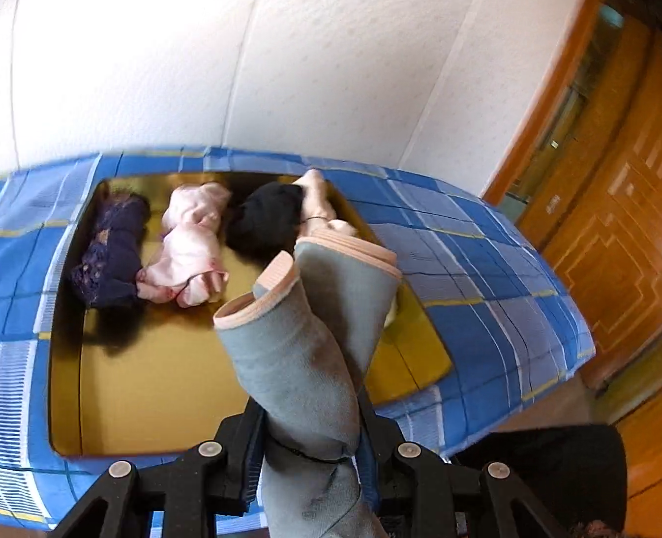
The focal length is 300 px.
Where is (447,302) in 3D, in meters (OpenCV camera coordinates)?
(0.151, 0.040, 0.369)

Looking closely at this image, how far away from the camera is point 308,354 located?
3.12 inches

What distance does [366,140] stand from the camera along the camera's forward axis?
61.1 cm

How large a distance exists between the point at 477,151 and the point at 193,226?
0.788m

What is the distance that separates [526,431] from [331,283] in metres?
0.560

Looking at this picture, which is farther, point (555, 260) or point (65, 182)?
point (555, 260)

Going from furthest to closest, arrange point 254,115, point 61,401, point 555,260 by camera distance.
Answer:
point 555,260 > point 254,115 > point 61,401

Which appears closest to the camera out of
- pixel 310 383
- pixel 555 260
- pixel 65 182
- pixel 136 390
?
pixel 310 383

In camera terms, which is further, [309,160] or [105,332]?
[309,160]

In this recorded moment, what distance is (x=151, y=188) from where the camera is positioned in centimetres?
28.6

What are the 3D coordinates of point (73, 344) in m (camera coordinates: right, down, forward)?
(-0.195, 0.050, 0.163)

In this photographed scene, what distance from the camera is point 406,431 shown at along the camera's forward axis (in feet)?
0.760

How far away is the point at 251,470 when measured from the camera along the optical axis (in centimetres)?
6.6

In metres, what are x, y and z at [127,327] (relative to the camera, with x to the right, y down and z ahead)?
(-0.166, 0.043, 0.204)

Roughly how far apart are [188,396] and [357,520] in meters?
0.163

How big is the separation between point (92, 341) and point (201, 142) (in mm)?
410

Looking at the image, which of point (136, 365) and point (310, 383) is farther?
point (136, 365)

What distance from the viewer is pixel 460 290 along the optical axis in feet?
1.316

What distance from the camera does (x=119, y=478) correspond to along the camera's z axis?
0.047 metres

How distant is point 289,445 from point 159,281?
0.187 metres

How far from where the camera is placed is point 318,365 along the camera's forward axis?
8.2 cm

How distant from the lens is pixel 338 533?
71 millimetres

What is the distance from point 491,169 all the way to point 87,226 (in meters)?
0.977
